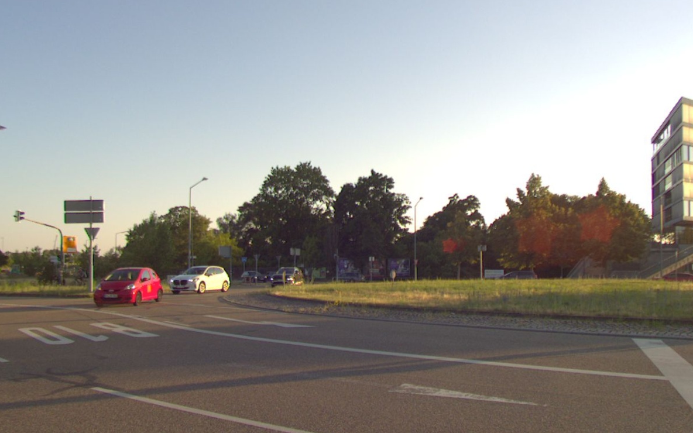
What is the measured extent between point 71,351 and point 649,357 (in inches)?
367

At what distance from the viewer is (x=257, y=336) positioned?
11.9 m

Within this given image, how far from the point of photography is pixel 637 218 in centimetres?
6955

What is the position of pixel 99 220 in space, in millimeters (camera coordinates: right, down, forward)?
(-12926, 232, 30565)

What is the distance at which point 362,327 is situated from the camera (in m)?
13.1

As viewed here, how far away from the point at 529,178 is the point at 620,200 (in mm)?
10809

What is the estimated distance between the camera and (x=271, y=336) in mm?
11892

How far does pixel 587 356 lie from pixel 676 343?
2.54 metres

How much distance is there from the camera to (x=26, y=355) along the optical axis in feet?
31.1

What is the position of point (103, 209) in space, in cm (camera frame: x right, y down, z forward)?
(-1268, -35, 3057)

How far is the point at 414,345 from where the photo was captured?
33.6 ft

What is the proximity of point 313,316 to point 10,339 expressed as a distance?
7.44 meters

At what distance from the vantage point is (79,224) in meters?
30.4

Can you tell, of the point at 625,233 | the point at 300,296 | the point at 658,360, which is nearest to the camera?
the point at 658,360

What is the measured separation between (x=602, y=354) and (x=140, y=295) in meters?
17.9

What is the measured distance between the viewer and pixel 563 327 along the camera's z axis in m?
12.2

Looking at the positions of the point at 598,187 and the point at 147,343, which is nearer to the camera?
the point at 147,343

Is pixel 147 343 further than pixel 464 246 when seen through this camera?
No

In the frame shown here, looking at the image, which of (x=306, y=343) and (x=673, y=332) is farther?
(x=673, y=332)

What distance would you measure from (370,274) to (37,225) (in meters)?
40.1

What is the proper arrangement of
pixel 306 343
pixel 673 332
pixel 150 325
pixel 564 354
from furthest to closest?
pixel 150 325 → pixel 673 332 → pixel 306 343 → pixel 564 354

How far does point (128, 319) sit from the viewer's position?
16.3 m

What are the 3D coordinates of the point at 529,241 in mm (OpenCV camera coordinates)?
(21796, 2979, 69439)
